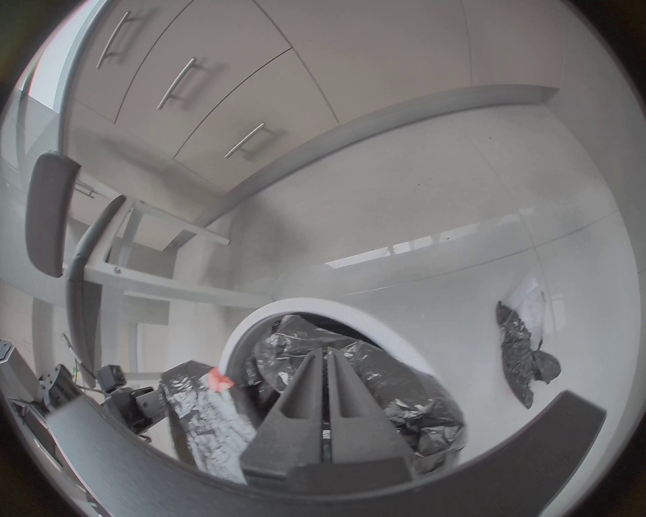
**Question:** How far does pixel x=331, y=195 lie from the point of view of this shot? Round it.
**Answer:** Around 47 cm.

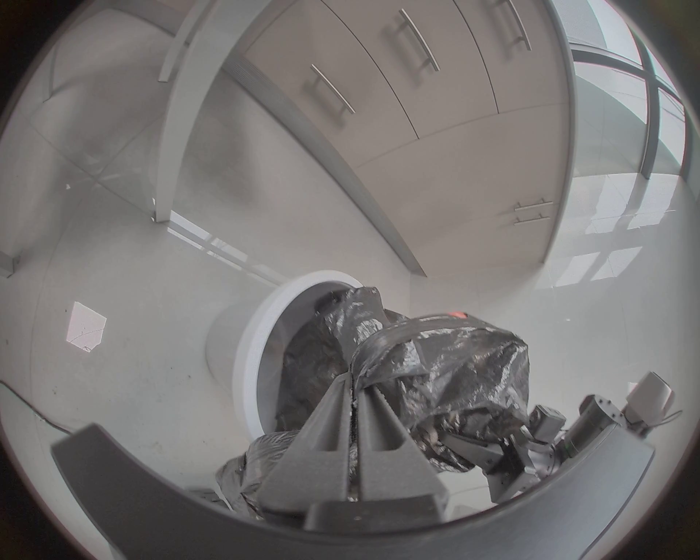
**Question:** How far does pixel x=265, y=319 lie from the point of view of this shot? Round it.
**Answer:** Around 14 cm.

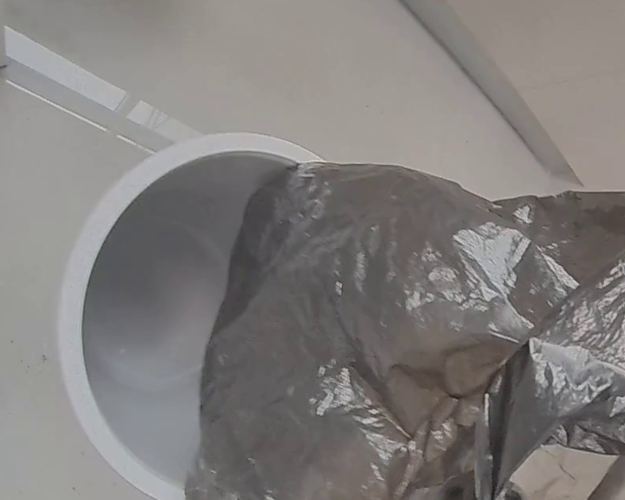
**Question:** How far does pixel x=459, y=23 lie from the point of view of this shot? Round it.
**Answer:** Around 68 cm.

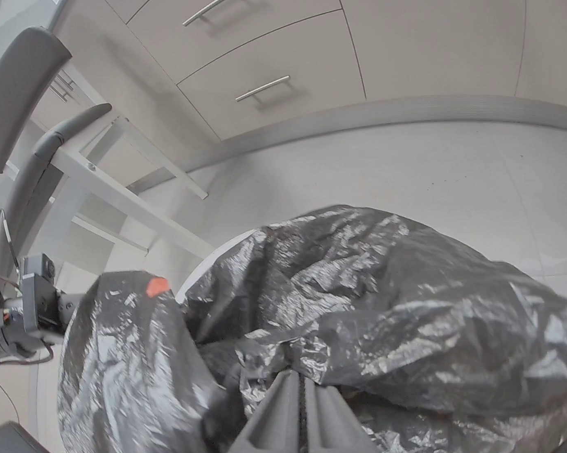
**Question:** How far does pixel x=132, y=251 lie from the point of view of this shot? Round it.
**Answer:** Around 84 cm.

